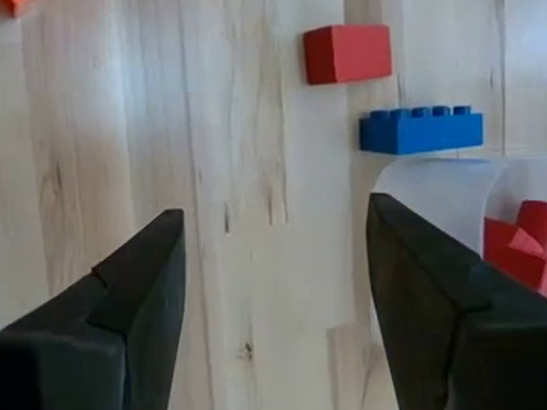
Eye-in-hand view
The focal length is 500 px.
Jaw opening for the blue brick? Round it.
3 cm
How much does the blue brick measure along its longest side? Round it.
7 cm
Report the depth value at the blue brick. Round it.
27 cm
